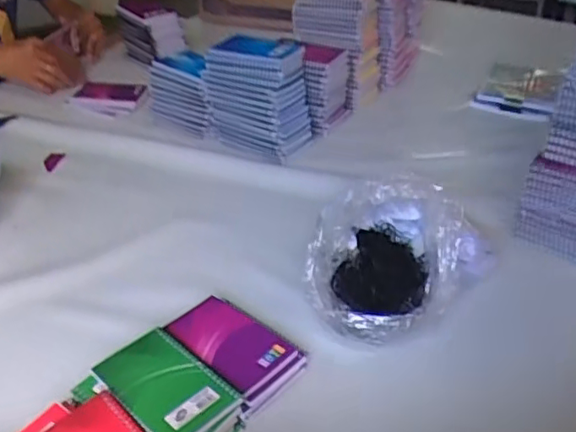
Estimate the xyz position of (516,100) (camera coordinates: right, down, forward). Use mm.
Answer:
(415, -209, 1098)

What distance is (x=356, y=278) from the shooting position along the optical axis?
0.658 meters

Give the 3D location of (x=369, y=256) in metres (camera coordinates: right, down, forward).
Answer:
(0.092, 0.045, 0.681)

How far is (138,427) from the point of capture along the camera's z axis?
0.520 meters

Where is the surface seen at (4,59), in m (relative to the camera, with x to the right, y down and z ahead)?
(-0.543, -0.300, 1.160)

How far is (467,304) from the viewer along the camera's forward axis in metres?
0.712

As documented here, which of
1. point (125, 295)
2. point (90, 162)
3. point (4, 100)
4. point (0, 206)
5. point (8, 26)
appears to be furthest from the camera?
point (8, 26)

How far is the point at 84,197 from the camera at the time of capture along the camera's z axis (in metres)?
0.898

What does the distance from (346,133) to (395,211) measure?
0.367 m

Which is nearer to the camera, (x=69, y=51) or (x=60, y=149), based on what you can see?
(x=60, y=149)

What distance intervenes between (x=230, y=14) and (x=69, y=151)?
701 mm

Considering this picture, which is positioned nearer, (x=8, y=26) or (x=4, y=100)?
(x=4, y=100)

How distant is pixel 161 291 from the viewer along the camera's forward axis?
740 millimetres

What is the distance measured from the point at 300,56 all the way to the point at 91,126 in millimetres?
445

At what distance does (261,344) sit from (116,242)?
1.000ft

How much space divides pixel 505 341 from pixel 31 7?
135.7 cm

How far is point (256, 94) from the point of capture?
3.058 feet

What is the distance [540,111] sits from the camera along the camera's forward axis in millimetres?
1035

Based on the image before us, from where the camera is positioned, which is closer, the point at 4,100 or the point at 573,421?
the point at 573,421

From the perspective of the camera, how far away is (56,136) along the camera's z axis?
42.59 inches

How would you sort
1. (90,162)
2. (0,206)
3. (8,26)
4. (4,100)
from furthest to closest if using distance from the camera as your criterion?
1. (8,26)
2. (4,100)
3. (90,162)
4. (0,206)

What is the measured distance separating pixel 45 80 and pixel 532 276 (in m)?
0.957

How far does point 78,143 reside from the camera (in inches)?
41.74
